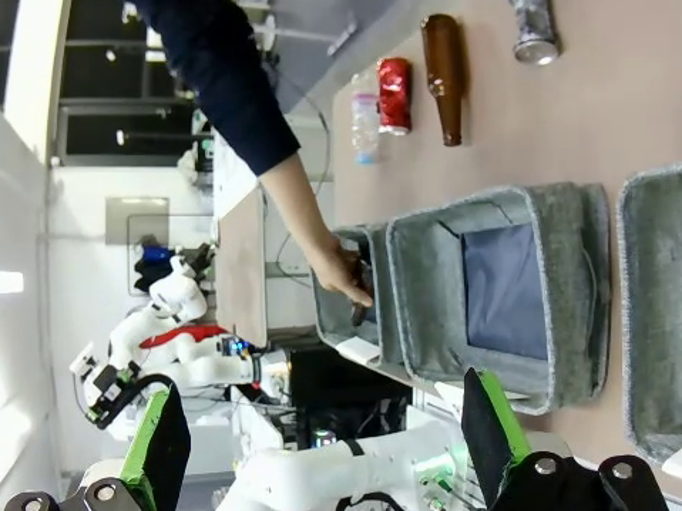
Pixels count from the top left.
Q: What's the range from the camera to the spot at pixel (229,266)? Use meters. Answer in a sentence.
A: In this image, the depth of the spot at pixel (229,266) is roughly 2.403 m.
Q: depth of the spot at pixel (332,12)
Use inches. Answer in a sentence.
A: The range from the camera to the spot at pixel (332,12) is 139.0 in.
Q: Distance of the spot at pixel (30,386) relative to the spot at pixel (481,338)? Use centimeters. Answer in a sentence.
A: The spot at pixel (481,338) and the spot at pixel (30,386) are 464.9 cm apart.
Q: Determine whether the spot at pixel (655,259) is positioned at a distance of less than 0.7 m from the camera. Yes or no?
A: yes
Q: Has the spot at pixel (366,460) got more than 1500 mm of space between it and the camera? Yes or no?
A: no
